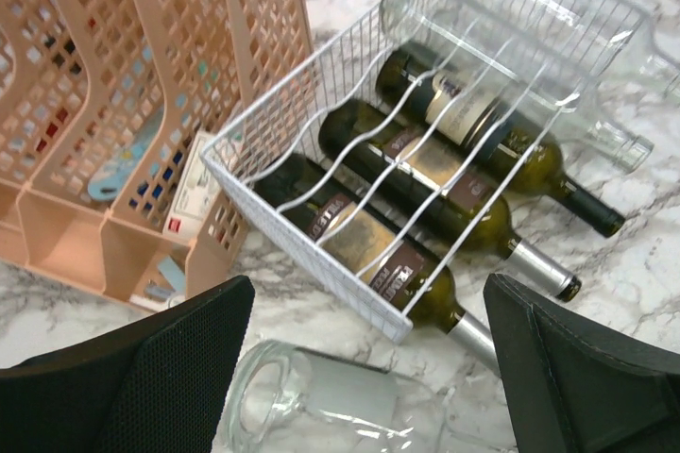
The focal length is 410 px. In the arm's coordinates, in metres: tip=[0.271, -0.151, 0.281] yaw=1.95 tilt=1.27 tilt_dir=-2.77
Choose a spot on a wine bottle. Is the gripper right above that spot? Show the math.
Wine bottle: pixel (541, 178)
Spot straight below the gripper: (365, 358)
Offset right in the image ≈ 0.171 m
Offset up in the image ≈ 0.165 m
Image right, in the arm's axes = (cos(yaw), sin(yaw)) = (cos(1.95), sin(1.95)) = (-0.370, 0.929)
Image up, in the arm's axes = (-sin(yaw), cos(yaw)) = (-0.929, -0.370)
Move = offset right · image right + offset up · image up = 0.171 · (-0.370, 0.929) + 0.165 · (-0.929, -0.370) = (-0.217, 0.098) m
Goal = tip + move = (0.271, -0.151) + (-0.217, 0.098) = (0.054, -0.053) m
Length of the move = √((-0.217)² + 0.098²) = 0.238 m
Lined up (within 0.02 m)? 0.238 ≥ 0.02, so no
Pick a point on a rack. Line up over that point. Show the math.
Rack: pixel (93, 61)
Spot straight below the gripper: (365, 358)
Offset right in the image ≈ -0.257 m
Offset up in the image ≈ 0.252 m
Image right, in the arm's axes = (cos(yaw), sin(yaw)) = (cos(1.95), sin(1.95)) = (-0.370, 0.929)
Image up, in the arm's axes = (-sin(yaw), cos(yaw)) = (-0.929, -0.370)
Move = offset right · image right + offset up · image up = -0.257 · (-0.370, 0.929) + 0.252 · (-0.929, -0.370) = (-0.139, -0.332) m
Goal = tip + move = (0.271, -0.151) + (-0.139, -0.332) = (0.132, -0.483) m
Length of the move = √((-0.139)² + (-0.332)²) = 0.360 m
Lined up already (within 0.02 m)? 0.360 ≥ 0.02, so no
